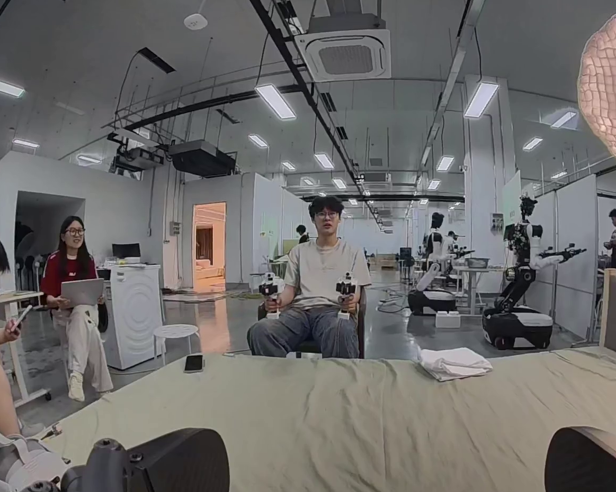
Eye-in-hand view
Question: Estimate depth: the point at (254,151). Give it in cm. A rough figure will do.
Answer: The camera is 832 cm from the point at (254,151).

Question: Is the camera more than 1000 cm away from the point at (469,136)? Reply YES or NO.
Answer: NO

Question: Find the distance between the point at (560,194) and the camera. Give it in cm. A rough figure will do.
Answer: Close to 268 cm.

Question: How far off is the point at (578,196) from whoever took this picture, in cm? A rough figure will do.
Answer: The depth is 227 cm.

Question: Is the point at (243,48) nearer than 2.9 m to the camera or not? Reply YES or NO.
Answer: NO

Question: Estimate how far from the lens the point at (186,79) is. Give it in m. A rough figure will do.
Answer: It's roughly 6.20 m from the lens.

